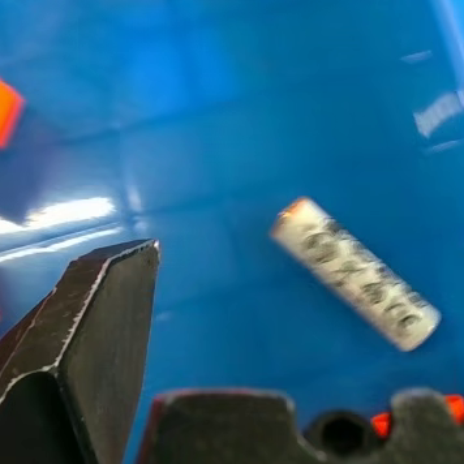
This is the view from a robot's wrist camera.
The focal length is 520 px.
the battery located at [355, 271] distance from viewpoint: 14.5 cm
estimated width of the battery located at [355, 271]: 1.5 cm
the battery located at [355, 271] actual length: 5.5 cm
